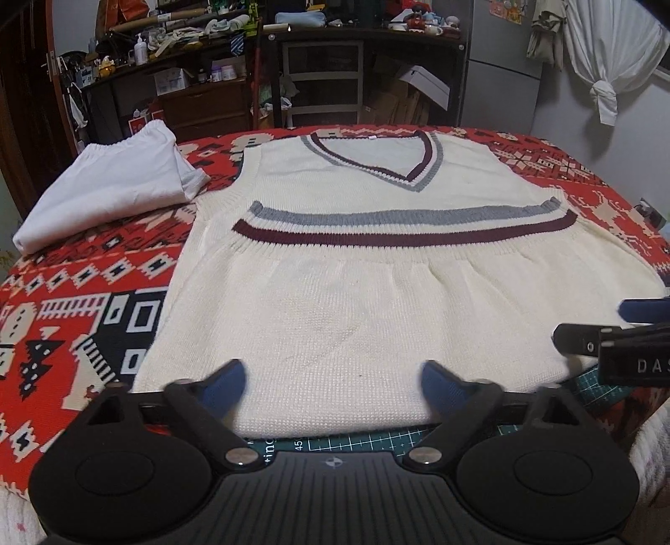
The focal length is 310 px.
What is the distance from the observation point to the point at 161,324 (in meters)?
0.176

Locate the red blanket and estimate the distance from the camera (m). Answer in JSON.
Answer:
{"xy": [76, 302], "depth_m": 0.200}

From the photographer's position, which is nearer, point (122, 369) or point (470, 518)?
point (470, 518)

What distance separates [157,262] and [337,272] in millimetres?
158

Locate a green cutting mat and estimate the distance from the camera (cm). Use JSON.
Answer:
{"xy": [356, 440], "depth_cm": 13.8}

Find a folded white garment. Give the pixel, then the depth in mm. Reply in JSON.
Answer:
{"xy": [109, 189], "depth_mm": 268}

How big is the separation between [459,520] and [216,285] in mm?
189

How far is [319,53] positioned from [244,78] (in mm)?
480

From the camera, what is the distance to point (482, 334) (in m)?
0.172

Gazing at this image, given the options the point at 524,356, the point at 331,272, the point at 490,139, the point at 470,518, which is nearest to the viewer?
the point at 470,518

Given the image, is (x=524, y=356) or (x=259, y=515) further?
(x=524, y=356)

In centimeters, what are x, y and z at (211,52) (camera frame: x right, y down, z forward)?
(-67.3, -129.6, 119.6)

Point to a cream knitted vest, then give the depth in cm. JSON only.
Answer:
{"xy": [356, 294], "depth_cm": 19.3}

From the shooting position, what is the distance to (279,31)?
101.2 centimetres

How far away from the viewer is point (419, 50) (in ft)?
4.097

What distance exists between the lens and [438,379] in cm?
12.0

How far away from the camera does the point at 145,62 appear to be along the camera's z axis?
1.075m

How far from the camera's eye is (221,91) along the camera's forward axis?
4.187 feet

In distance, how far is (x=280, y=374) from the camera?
15.5 centimetres

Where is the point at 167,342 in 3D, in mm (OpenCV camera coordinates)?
(-98, 29, 159)

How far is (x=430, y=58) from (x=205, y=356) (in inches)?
70.31
